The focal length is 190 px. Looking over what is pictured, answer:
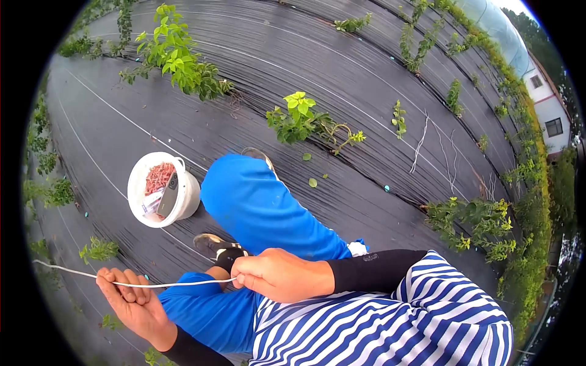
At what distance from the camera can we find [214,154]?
0.719 meters

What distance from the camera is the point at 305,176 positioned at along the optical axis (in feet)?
2.585

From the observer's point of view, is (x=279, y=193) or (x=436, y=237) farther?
(x=436, y=237)

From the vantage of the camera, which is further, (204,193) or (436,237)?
(436,237)

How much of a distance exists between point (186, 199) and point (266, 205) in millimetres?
382

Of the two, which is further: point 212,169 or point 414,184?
point 414,184

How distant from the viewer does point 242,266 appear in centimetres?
21.9

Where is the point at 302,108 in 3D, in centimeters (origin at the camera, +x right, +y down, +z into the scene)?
(-0.7, -18.2, 41.0)

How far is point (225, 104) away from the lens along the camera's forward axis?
2.425 ft

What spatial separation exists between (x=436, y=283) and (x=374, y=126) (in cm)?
84.8

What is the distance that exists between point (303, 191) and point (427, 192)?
70.0cm

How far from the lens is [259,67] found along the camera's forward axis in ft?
2.569

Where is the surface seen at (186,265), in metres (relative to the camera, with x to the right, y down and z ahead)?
(-0.512, 0.338, 0.634)

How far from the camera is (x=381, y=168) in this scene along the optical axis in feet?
2.812

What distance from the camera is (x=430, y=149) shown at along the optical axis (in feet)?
3.057

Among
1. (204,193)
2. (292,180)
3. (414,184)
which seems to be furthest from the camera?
(414,184)

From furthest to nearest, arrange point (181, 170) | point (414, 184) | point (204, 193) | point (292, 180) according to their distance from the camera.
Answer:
point (414, 184), point (292, 180), point (181, 170), point (204, 193)

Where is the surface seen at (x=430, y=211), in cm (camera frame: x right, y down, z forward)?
(61.7, 12.2, 76.9)

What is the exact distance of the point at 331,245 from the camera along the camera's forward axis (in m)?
0.400

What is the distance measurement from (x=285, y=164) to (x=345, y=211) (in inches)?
13.10

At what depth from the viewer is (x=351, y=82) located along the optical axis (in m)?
0.897

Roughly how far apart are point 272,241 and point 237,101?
0.696m

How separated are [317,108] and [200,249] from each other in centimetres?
78.7
